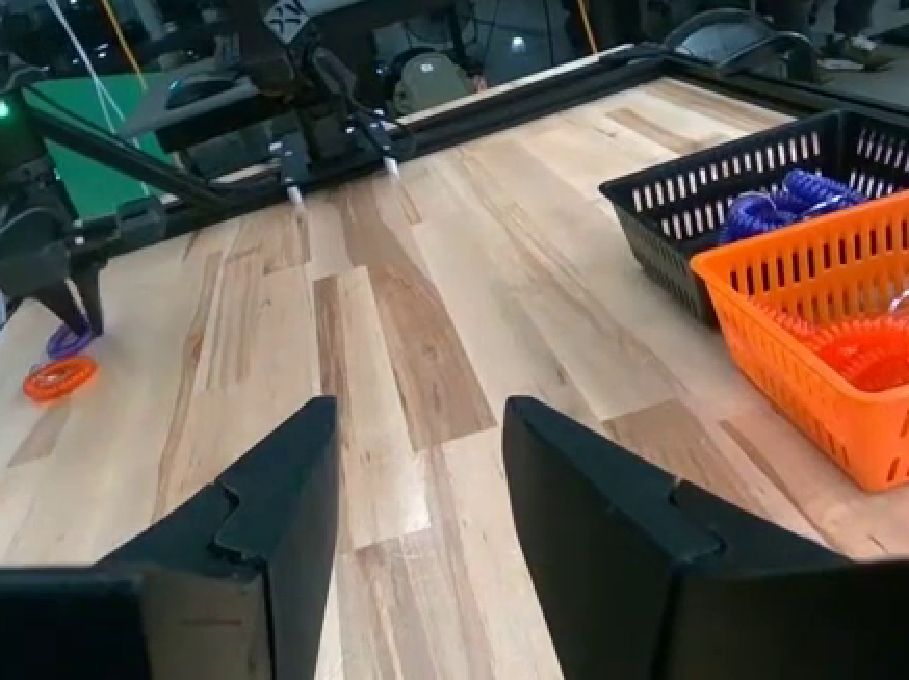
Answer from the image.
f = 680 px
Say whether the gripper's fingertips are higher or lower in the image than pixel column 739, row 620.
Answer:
higher
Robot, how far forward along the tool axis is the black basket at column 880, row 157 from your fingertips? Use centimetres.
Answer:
28 cm
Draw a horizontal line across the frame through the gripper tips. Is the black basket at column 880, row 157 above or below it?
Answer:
above
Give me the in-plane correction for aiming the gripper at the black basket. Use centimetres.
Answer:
27 cm to the right and 0 cm up
